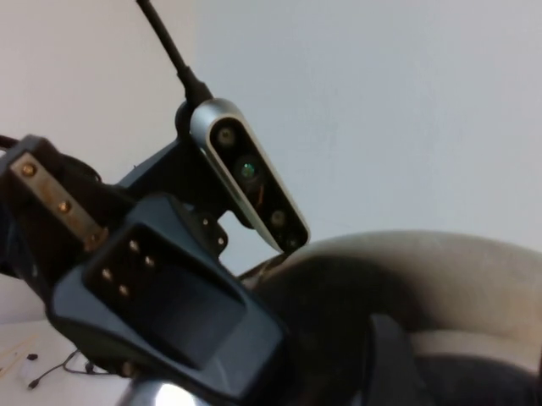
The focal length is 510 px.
[request] Which has more distance from the camera: point [131, 24] or point [129, 256]?
[reply] Point [131, 24] is further.
[request] Can you tell how far point [282, 153] is from the camera? In metres, please.
[reply] 0.794 meters.
[request] Tell me: point [406, 353] or point [479, 102], which is nearer the camera?
[reply] Point [406, 353] is in front.
[request] How far into the scene is point [472, 183], counting from the camera? In metres, please.
[reply] It's 0.521 meters away.
